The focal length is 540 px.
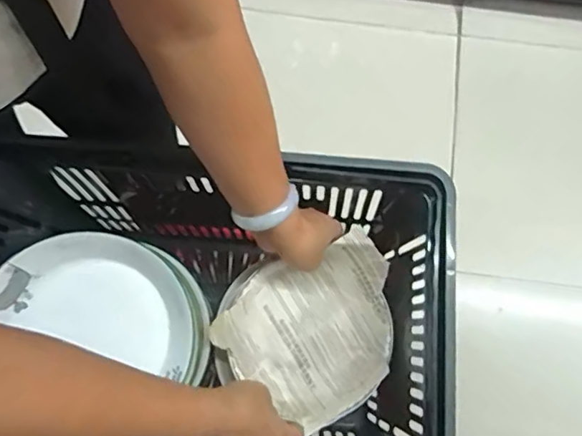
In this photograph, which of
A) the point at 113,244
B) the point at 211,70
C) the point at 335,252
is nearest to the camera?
the point at 211,70

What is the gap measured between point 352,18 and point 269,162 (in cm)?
99.1

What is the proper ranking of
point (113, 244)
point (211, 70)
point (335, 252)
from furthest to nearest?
point (335, 252) → point (113, 244) → point (211, 70)

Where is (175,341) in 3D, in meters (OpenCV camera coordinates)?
(-0.115, 0.124, 0.559)

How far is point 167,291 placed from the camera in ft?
1.82

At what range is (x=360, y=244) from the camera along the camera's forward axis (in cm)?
58.4

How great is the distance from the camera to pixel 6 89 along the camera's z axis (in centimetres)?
42.3

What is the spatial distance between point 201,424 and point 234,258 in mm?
322

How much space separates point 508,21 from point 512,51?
0.08 m

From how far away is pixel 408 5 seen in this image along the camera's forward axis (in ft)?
4.26

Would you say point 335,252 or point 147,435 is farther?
point 335,252

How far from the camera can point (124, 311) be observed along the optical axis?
56.7cm

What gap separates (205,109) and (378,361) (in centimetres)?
34.9

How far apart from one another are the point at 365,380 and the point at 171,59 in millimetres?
397

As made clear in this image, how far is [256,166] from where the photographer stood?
0.45m

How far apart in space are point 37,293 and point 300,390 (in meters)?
0.28

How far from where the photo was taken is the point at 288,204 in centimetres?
49.1

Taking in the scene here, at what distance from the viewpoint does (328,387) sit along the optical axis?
59.3 cm

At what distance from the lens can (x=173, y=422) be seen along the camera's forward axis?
0.42 meters

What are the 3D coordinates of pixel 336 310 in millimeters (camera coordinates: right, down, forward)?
(53, 104, 615)

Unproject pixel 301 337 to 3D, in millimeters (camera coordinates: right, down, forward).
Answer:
(13, 132, 606)

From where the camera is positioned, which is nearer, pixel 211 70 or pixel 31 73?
pixel 211 70

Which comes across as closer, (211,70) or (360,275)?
(211,70)
